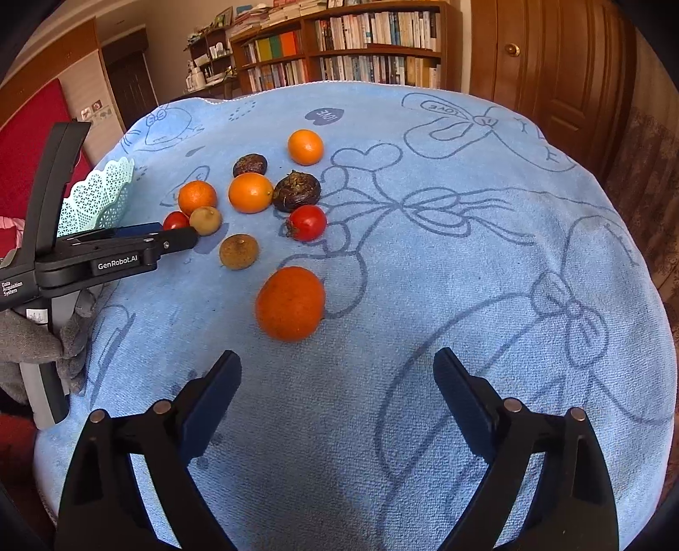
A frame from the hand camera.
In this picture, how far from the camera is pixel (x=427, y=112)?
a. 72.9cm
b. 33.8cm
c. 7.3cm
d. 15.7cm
b. 33.8cm
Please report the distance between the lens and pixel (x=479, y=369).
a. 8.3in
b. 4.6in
b. 4.6in
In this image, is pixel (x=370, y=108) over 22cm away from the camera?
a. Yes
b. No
a. Yes
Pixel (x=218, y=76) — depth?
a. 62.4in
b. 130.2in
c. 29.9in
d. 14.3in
a. 62.4in
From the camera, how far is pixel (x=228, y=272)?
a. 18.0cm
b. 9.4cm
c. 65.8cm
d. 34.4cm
a. 18.0cm
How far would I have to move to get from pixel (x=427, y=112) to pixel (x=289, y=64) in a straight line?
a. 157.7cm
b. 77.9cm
a. 157.7cm
